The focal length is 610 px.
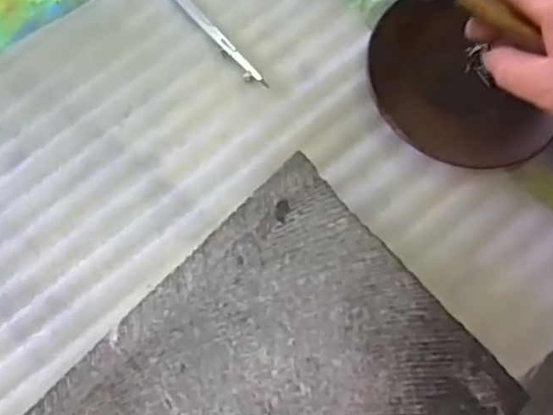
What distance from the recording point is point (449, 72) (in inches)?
15.17

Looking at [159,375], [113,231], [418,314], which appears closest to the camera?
[159,375]

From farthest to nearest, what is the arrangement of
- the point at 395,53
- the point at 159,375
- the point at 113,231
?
the point at 395,53 > the point at 113,231 > the point at 159,375

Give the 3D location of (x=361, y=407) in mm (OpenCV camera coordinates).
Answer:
(35, 89, 291)

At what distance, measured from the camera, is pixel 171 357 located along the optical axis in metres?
0.278

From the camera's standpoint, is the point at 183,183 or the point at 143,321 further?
the point at 183,183

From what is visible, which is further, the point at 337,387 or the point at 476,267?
the point at 476,267

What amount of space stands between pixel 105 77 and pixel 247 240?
14.6cm

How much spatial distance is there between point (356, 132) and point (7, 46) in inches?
8.69

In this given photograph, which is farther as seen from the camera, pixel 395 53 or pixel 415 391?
pixel 395 53

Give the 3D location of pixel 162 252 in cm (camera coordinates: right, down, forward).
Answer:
(-6.6, 2.5, 34.2)

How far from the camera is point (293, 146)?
36.7 cm

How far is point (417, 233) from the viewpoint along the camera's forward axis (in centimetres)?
37.2

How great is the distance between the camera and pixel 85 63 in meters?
0.358

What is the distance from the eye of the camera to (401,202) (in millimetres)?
371

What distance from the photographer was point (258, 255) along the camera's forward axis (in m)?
0.295

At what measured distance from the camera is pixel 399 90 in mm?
374

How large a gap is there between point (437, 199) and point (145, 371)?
0.197 metres

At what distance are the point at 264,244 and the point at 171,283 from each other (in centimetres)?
4.8

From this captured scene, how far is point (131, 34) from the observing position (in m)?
0.367

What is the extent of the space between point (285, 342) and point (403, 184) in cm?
13.1

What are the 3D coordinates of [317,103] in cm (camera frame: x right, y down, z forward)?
(2.3, -6.3, 37.4)

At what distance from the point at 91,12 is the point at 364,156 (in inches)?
7.51
